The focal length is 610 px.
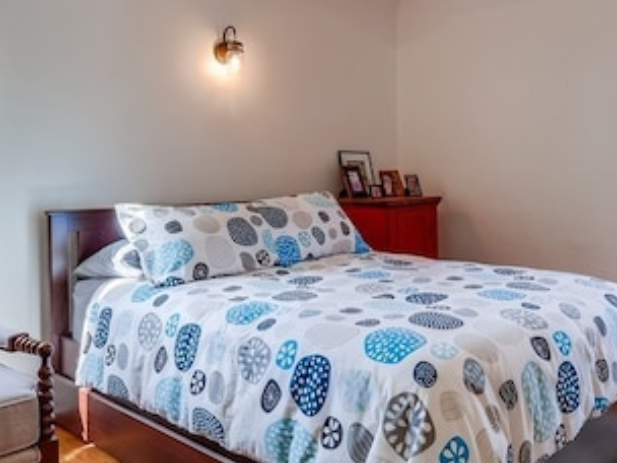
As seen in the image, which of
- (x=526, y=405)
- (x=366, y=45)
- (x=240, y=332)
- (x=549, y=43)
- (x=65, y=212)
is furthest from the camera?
(x=366, y=45)

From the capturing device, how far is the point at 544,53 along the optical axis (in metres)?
3.76

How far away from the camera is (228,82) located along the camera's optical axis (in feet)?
11.9

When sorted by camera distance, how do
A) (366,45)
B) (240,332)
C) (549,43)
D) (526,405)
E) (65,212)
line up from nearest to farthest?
(526,405), (240,332), (65,212), (549,43), (366,45)

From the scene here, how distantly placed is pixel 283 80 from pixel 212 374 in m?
2.35

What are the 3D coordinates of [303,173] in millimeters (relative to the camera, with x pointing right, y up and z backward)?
(-24, 397, -4105)

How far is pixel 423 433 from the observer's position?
58.0 inches

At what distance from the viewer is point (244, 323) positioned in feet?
6.70

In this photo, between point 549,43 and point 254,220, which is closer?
point 254,220

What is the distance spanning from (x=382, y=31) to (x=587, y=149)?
176cm

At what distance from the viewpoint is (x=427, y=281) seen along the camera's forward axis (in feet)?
8.24

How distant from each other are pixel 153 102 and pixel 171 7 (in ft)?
1.78

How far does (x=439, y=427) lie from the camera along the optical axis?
147 cm

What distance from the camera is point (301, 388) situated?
176 cm

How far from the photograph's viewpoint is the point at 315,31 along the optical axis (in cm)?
404

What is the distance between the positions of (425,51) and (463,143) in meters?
0.77

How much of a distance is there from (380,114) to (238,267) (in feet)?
7.37

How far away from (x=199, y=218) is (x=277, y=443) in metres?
1.25

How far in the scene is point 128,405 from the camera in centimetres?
247

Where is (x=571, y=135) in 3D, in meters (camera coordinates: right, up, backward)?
(1.66, 0.61, -3.71)

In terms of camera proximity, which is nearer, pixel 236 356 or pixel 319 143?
pixel 236 356

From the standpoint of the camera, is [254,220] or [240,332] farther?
[254,220]

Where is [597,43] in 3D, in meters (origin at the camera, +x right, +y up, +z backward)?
(1.77, 1.14, -3.53)
